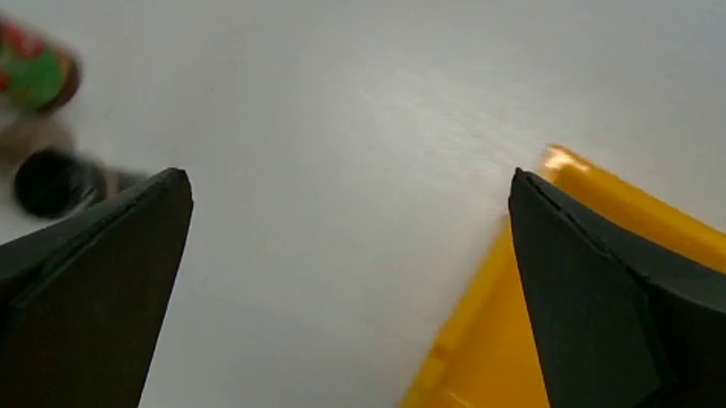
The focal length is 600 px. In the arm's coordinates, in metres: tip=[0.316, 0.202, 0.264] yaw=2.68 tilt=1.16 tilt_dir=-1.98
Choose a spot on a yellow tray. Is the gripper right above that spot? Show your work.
Yellow tray: pixel (474, 407)
Spot straight below the gripper: (416, 244)
Gap right in the picture ≈ 0.033 m
Gap up in the picture ≈ -0.096 m
Picture right, in the arm's axes = (cos(yaw), sin(yaw)) = (cos(2.68), sin(2.68)) = (-0.895, 0.445)
Picture up, in the arm's axes = (-sin(yaw), cos(yaw)) = (-0.445, -0.895)
Move = gap right * picture right + gap up * picture up = 0.033 * (-0.895, 0.445) + (-0.096) * (-0.445, -0.895) = (0.013, 0.101) m
Goal = tip + move = (0.316, 0.202) + (0.013, 0.101) = (0.329, 0.303) m
Distance to move = sqrt(0.013^2 + 0.101^2) = 0.102 m
Lined up (within 0.02 m)? 0.102 >= 0.02, so no
